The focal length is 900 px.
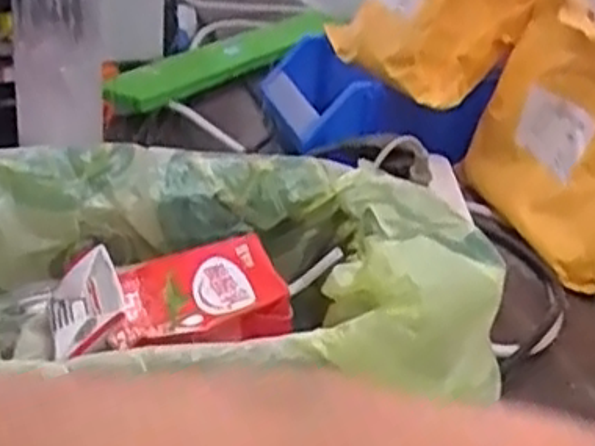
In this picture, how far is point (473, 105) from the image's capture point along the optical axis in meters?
0.683

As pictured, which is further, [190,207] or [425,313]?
[190,207]

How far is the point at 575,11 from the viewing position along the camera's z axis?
60.3 centimetres

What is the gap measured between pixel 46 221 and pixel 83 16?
22.6cm

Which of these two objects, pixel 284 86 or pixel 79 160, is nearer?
pixel 79 160

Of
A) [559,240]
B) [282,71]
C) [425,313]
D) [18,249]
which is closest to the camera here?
[425,313]

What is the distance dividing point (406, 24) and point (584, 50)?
0.481ft

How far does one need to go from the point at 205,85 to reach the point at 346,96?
0.580 feet

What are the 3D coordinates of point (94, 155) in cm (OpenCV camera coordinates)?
(-9.9, -3.3, 44.5)

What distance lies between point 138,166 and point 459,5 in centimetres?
30.4

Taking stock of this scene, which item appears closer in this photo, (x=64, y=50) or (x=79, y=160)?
(x=79, y=160)

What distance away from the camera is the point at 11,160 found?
0.435 meters

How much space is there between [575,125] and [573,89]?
0.081ft

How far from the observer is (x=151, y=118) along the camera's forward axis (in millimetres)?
778

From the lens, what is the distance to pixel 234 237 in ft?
1.474

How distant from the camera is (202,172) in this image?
1.493 feet

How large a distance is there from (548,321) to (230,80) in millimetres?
412

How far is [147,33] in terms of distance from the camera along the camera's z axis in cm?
74.3

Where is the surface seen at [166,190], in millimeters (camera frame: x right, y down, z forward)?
(-64, -16, 446)

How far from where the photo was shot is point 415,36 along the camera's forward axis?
66.8 cm

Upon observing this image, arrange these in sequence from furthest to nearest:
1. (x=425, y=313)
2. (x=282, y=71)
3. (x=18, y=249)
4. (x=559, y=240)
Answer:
(x=282, y=71), (x=559, y=240), (x=18, y=249), (x=425, y=313)

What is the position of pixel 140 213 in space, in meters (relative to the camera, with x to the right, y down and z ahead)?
(-0.077, -0.005, 0.448)

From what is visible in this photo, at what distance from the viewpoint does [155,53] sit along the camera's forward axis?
0.801m
